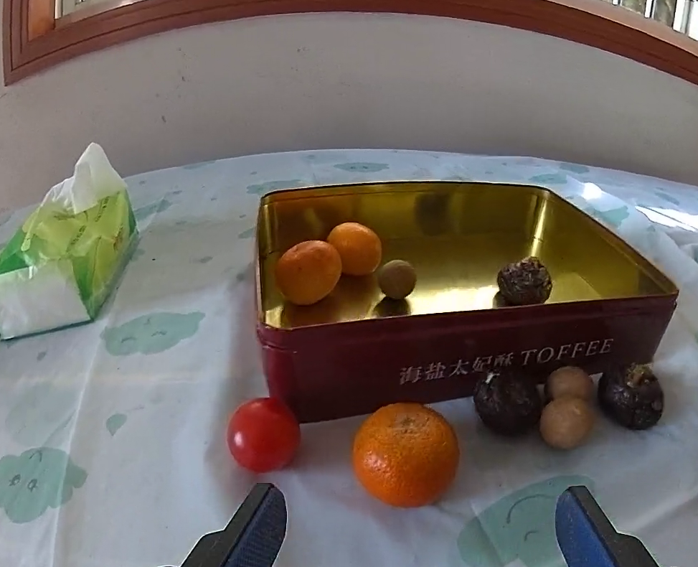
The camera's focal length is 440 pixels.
- closer one (the red toffee tin at (461, 357), the green tissue pack at (58, 250)): the red toffee tin
- nearer of the bench at (58, 430) and the red tomato at (264, 433): the red tomato
- camera depth of pixel (588, 53): 0.64 metres
- closest to lens, pixel (382, 86) or pixel (402, 431): pixel (402, 431)
- pixel (465, 448) depth estimate: 0.18 metres
